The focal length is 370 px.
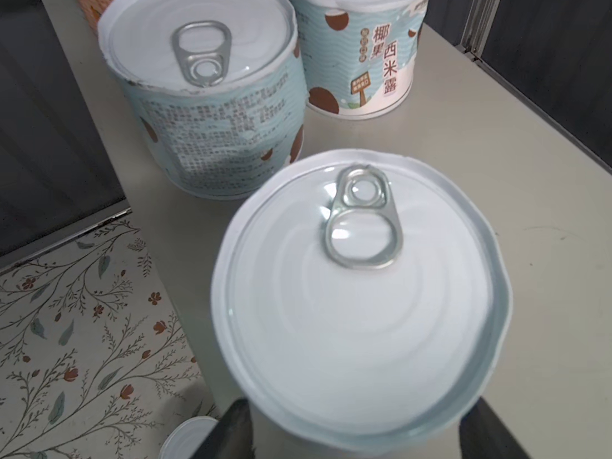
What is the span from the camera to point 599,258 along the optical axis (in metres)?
0.156

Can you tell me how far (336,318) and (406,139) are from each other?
0.131 meters

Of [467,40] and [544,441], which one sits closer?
[544,441]

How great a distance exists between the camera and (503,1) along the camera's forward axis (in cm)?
68.5

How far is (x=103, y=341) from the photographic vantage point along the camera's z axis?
0.526 m

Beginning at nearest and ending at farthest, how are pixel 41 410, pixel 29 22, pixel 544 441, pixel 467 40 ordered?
pixel 544 441
pixel 29 22
pixel 41 410
pixel 467 40

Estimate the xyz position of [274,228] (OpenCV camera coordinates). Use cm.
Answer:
(-0.8, -0.1, 10.8)

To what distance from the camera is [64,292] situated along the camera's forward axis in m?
0.563

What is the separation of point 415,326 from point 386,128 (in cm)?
13.6

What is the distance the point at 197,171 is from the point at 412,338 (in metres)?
0.120

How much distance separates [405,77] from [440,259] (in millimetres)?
133

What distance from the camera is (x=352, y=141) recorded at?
0.651ft

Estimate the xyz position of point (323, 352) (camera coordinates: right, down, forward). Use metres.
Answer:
(0.005, 0.026, 0.089)

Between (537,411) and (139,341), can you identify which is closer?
(537,411)

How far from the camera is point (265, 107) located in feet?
0.490

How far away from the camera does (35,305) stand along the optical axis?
55.7 cm

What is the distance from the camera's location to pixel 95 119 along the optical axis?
21.6 cm

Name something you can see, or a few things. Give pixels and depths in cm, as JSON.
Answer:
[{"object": "counter", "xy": [543, 216], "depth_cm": 16.8}]
